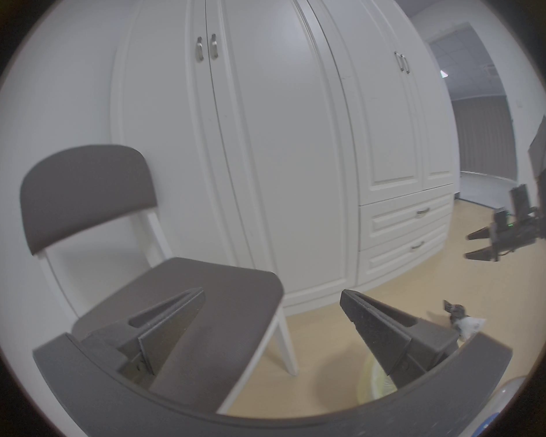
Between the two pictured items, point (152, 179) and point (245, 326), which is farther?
point (152, 179)

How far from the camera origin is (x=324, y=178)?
1.442 feet

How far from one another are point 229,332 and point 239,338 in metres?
0.017

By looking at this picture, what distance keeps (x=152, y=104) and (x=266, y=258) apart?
62.5 centimetres

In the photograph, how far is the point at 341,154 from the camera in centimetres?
42.3

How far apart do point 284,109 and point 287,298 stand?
661 millimetres

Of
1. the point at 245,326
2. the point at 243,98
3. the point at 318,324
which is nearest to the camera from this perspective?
the point at 245,326

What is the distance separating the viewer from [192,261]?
351mm

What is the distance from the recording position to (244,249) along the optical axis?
0.476 metres

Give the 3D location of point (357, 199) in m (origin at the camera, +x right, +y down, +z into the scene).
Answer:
(0.288, -0.065, 0.470)

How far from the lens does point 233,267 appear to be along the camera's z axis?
292 millimetres

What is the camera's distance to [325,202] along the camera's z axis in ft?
1.512

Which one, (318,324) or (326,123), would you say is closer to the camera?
(326,123)

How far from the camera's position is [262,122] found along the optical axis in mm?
375

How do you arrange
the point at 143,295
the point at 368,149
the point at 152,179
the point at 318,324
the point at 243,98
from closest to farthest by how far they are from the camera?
the point at 143,295, the point at 243,98, the point at 152,179, the point at 368,149, the point at 318,324

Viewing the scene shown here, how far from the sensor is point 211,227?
0.443 m

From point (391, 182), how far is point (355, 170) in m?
0.182

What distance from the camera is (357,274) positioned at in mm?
567

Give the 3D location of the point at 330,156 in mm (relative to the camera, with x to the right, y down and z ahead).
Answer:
(176, -189, 421)

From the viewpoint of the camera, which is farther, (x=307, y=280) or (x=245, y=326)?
(x=307, y=280)

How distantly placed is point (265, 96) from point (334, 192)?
0.356 meters

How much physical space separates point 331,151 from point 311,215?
0.208m

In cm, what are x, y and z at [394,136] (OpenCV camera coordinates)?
(45.3, -30.7, 42.1)
